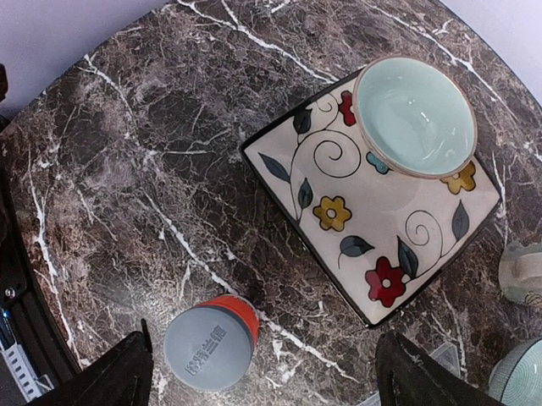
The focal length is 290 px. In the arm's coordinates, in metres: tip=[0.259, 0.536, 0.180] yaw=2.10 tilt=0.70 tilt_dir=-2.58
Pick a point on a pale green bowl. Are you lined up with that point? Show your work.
Pale green bowl: at (415, 116)
Spot straight below the gripper: (270, 306)
Offset right in the picture ≈ 0.143 m
Offset up in the picture ≈ 0.169 m
Picture right, in the arm's axes = (cos(yaw), sin(yaw)) = (cos(2.10), sin(2.10)) = (-0.505, 0.863)
Picture up, in the arm's axes = (-sin(yaw), cos(yaw)) = (-0.863, -0.505)
Move = offset right × picture right + offset up × picture up = 0.143 × (-0.505, 0.863) + 0.169 × (-0.863, -0.505) = (-0.218, 0.038) m
New position = tip + move = (0.259, 0.536) + (-0.218, 0.038) = (0.041, 0.574) m
Distance to move = √((-0.218)² + 0.038²) = 0.221 m
Lined up (within 0.02 m)? 0.221 ≥ 0.02, so no
